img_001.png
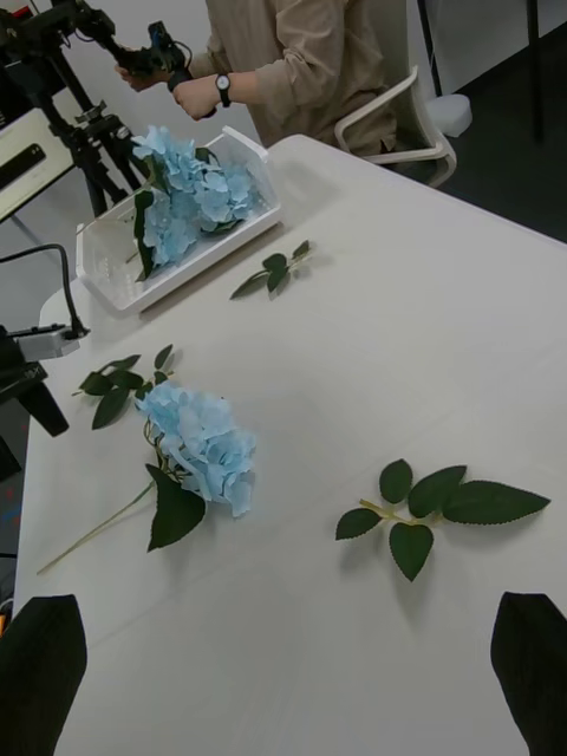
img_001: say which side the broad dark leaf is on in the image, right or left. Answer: right
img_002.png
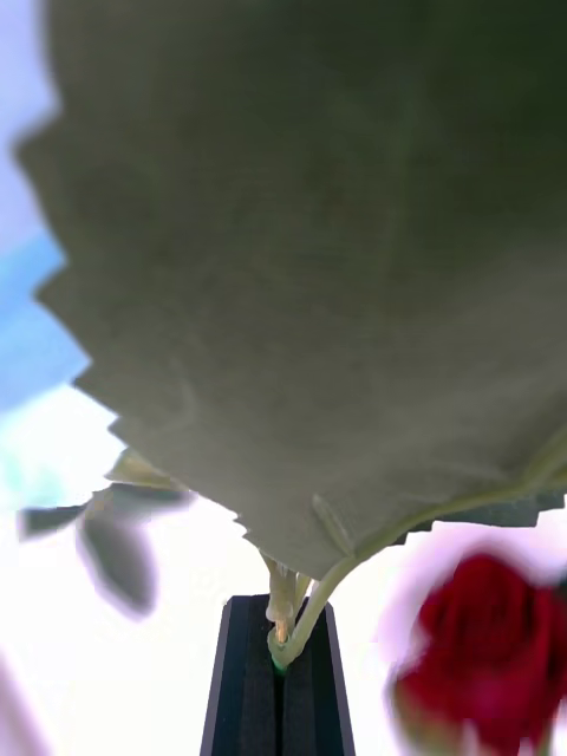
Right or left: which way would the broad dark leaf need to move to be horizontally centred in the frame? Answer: right
